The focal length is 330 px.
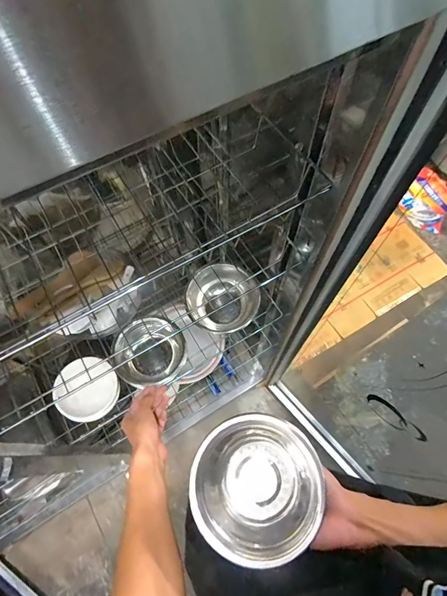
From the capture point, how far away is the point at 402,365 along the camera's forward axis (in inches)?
57.03

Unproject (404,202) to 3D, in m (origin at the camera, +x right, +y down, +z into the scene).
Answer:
(0.939, -0.496, 1.704)

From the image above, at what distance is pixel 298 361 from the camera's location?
4.783 ft

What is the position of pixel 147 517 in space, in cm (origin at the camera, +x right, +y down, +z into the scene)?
(-9.8, 28.2, 42.2)

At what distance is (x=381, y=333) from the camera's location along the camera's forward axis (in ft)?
5.042

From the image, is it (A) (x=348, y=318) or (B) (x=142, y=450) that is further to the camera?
(A) (x=348, y=318)

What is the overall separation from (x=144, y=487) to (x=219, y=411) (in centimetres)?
96.8

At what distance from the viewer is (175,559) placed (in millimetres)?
403

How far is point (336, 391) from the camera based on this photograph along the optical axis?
4.603 ft

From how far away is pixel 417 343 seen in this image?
1.518m

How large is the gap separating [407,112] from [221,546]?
449mm

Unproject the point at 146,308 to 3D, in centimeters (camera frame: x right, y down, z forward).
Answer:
(-18.4, 2.6, 77.9)

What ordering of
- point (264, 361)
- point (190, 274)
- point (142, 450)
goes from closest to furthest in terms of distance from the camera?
point (142, 450), point (190, 274), point (264, 361)

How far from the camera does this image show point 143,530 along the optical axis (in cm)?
40.6

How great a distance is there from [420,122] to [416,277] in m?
1.563

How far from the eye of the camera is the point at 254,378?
1.260m

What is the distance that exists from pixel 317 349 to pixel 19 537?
4.305 ft

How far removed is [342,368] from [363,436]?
0.283m

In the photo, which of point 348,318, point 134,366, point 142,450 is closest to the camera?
point 142,450

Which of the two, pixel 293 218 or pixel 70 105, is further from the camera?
pixel 70 105

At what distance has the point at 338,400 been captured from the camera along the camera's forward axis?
1386 millimetres

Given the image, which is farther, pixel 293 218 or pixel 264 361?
pixel 264 361

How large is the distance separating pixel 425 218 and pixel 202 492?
5.733 feet
